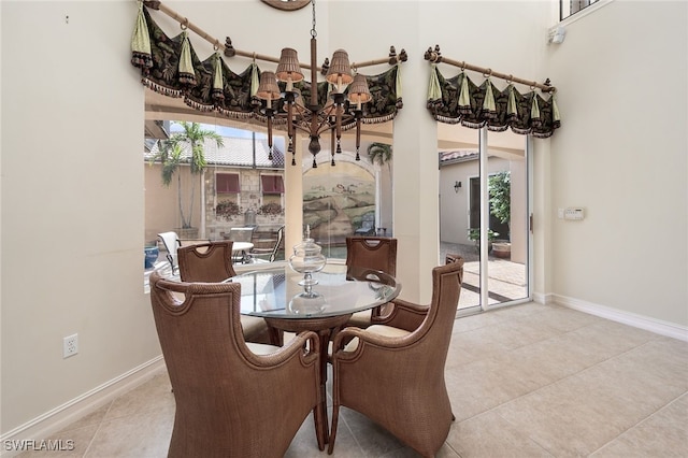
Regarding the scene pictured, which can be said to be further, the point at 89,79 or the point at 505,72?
the point at 505,72

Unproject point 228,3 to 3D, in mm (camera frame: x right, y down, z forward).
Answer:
(-1080, -2105, 2809)

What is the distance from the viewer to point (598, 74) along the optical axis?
3441mm

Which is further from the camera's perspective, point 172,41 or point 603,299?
point 603,299

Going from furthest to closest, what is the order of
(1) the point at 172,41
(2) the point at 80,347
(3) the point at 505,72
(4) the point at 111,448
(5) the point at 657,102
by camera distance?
(3) the point at 505,72
(5) the point at 657,102
(1) the point at 172,41
(2) the point at 80,347
(4) the point at 111,448

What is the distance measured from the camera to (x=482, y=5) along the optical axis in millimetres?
3496

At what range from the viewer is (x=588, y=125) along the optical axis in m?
3.54

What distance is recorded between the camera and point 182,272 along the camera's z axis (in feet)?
7.41

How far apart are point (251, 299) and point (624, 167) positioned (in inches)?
158

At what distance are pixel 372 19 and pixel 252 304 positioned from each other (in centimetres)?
326

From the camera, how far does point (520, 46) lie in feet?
12.4

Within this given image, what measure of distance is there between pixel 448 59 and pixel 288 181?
7.21 ft

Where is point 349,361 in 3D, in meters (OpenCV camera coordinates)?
(0.03, 0.68, 1.55)

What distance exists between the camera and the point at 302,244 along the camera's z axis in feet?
6.72

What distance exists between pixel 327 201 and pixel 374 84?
1447 millimetres

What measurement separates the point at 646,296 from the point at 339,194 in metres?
3.48

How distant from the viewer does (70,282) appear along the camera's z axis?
183 centimetres

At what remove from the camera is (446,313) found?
1372mm

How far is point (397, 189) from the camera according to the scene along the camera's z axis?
3262mm

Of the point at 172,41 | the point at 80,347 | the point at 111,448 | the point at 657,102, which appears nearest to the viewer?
the point at 111,448

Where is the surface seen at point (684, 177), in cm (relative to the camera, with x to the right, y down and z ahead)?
(320, -48, 283)

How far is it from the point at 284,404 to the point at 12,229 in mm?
1681

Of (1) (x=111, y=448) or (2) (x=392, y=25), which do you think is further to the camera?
(2) (x=392, y=25)
